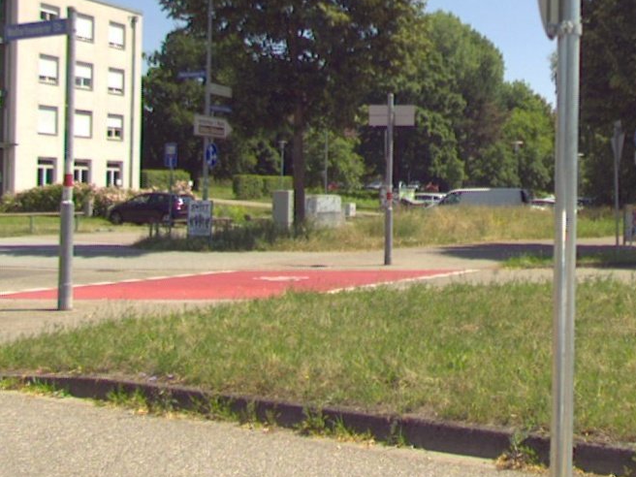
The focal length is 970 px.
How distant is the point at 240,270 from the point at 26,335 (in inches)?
379

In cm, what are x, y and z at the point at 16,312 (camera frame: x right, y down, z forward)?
(-352, 83, 1185)

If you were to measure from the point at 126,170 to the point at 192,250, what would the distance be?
37.9 metres

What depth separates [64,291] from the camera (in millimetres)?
14620

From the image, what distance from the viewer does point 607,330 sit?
8.78 metres

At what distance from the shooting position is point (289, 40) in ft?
85.5

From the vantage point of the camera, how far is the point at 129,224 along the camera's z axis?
137 feet

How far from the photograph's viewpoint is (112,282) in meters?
16.5

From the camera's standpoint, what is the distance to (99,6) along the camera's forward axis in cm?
5746

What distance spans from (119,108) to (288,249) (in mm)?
38175

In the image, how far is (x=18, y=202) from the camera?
47080mm

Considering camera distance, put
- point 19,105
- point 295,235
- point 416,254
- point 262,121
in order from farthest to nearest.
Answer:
point 19,105
point 262,121
point 295,235
point 416,254

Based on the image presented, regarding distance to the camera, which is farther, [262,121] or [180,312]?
[262,121]

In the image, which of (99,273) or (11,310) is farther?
(99,273)

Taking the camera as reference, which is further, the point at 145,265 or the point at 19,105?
the point at 19,105

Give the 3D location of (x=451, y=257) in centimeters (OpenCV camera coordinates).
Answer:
(315, 43, 2264)

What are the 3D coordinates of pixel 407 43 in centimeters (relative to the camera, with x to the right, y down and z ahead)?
(248, -522, 2627)

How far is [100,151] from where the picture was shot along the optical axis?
5814 cm

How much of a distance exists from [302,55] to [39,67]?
102ft

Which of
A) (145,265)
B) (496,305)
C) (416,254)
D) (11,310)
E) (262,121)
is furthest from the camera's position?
(262,121)

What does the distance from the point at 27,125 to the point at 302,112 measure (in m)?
29.8

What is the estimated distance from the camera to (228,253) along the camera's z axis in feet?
77.7

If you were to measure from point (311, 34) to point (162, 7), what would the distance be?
406cm
